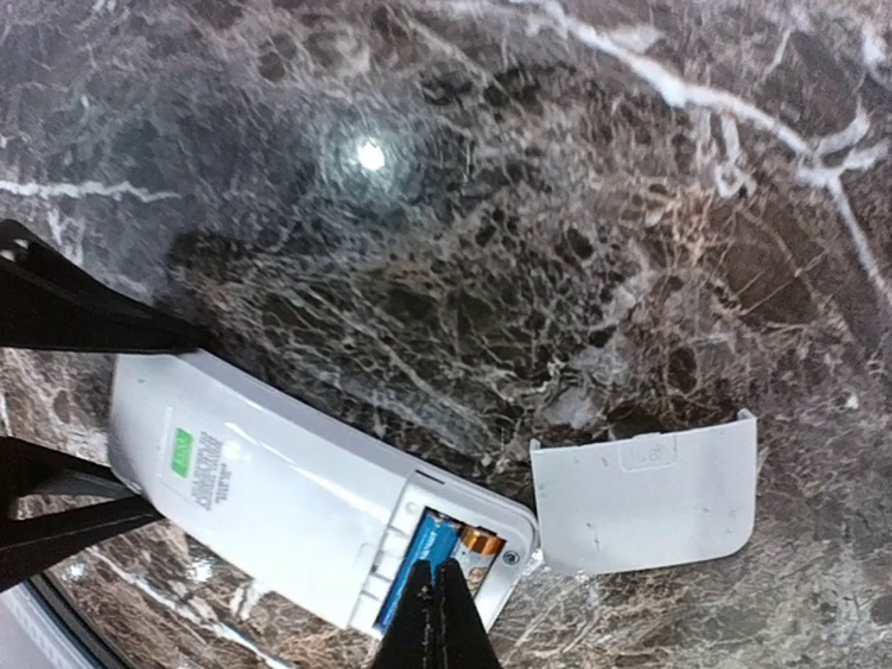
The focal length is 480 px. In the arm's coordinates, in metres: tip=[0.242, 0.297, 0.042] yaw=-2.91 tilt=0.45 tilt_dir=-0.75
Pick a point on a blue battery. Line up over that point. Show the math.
Blue battery: at (435, 540)
Where the gripper would land: (451, 544)
Offset right in the picture ≈ -0.004 m
Offset up in the picture ≈ 0.001 m
Picture right, in the arm's axes = (cos(yaw), sin(yaw)) = (cos(-2.91), sin(-2.91)) = (-0.973, -0.230)
Picture up, in the arm's axes = (-sin(yaw), cos(yaw)) = (0.230, -0.973)
Move = offset right × picture right + offset up × picture up = -0.004 × (-0.973, -0.230) + 0.001 × (0.230, -0.973) = (0.004, 0.000) m
Target = tip + move = (0.242, 0.297) + (0.004, 0.000) = (0.246, 0.297) m
Distance to move = √(0.004² + 0.000²) = 0.004 m
Lined up to begin with (within 0.02 m)? 0.004 < 0.02, so yes
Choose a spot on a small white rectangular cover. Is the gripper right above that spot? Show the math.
Small white rectangular cover: at (648, 501)
Where the gripper would land: (451, 544)
Offset right in the picture ≈ 0.046 m
Offset up in the picture ≈ 0.013 m
Picture right, in the arm's axes = (cos(yaw), sin(yaw)) = (cos(-2.91), sin(-2.91)) = (-0.973, -0.230)
Picture up, in the arm's axes = (-sin(yaw), cos(yaw)) = (0.230, -0.973)
Move = offset right × picture right + offset up × picture up = 0.046 × (-0.973, -0.230) + 0.013 × (0.230, -0.973) = (-0.042, -0.023) m
Target = tip + move = (0.242, 0.297) + (-0.042, -0.023) = (0.200, 0.274) m
Distance to move = √((-0.042)² + (-0.023)²) = 0.048 m
Lined up (within 0.02 m)? 0.048 ≥ 0.02, so no
